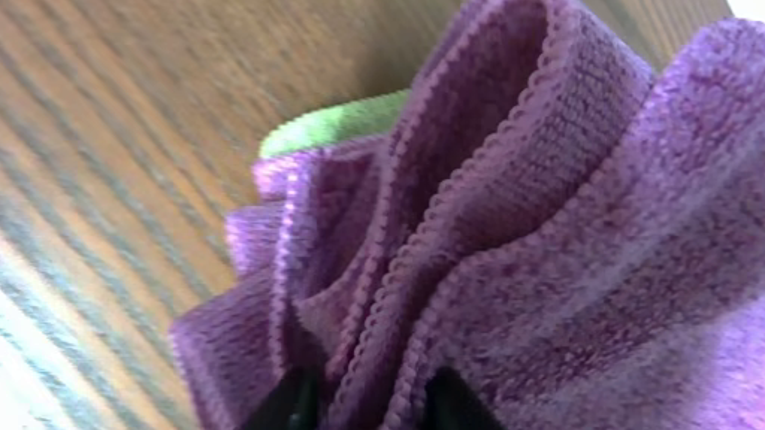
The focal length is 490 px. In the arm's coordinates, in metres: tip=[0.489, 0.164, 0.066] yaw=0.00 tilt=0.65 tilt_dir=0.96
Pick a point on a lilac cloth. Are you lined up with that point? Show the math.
Lilac cloth: at (568, 242)
Going straight down, the gripper lands at: (363, 390)
Offset right in the picture ≈ 0.035 m
Offset up in the picture ≈ 0.029 m
Picture right, in the arm's axes = (cos(yaw), sin(yaw)) = (cos(0.00), sin(0.00)) = (1.000, 0.000)
Picture up, in the arm's axes = (-sin(yaw), cos(yaw)) = (0.000, 1.000)
Move = offset right · picture right + offset up · picture up = 0.035 · (1.000, 0.000) + 0.029 · (0.000, 1.000) = (0.035, 0.029) m
Goal = tip + move = (0.489, 0.164) + (0.035, 0.029) = (0.524, 0.193) m
Distance to move = √(0.035² + 0.029²) = 0.045 m
Lined up (within 0.02 m)? 0.045 ≥ 0.02, so no
